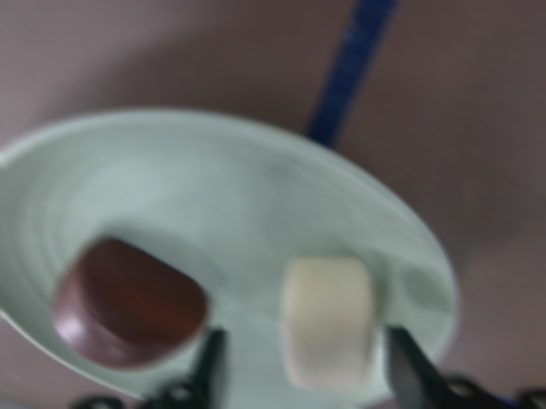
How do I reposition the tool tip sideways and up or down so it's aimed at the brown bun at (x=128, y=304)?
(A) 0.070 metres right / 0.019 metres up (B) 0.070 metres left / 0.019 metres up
(B)

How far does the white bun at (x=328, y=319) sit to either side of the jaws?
0.007 metres right

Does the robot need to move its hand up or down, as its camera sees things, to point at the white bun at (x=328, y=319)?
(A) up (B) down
(A)

